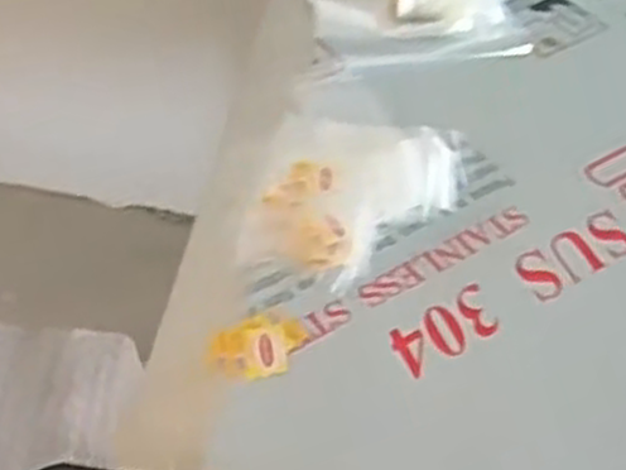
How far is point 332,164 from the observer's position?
0.831 m

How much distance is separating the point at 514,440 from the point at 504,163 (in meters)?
0.280

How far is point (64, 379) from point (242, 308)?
1.745 ft

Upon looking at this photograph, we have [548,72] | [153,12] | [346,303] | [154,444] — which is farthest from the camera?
[153,12]

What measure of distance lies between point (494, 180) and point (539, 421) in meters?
0.236

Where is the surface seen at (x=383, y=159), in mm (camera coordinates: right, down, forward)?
(58, -62, 826)

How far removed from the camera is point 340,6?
970mm

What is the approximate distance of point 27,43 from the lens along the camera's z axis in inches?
58.38

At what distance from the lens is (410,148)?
0.838m

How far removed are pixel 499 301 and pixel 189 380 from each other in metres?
0.241

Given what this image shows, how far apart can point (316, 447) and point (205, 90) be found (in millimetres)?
957

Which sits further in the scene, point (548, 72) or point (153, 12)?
point (153, 12)

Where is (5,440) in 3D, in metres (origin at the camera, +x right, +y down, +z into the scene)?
(-0.353, 0.236, 1.160)

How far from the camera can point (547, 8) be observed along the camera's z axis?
3.343 ft

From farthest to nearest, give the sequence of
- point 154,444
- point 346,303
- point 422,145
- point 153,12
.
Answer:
point 153,12 → point 422,145 → point 346,303 → point 154,444

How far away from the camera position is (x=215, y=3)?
149.9 cm

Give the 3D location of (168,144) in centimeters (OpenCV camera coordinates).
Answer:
(-22.6, -14.1, 157.6)

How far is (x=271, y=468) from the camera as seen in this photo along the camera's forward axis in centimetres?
67.1

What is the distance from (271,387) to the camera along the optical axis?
71.2 centimetres

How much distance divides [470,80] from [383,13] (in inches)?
4.87

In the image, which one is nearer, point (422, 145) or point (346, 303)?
point (346, 303)

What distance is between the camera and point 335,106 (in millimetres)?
911

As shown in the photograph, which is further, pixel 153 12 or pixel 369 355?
pixel 153 12
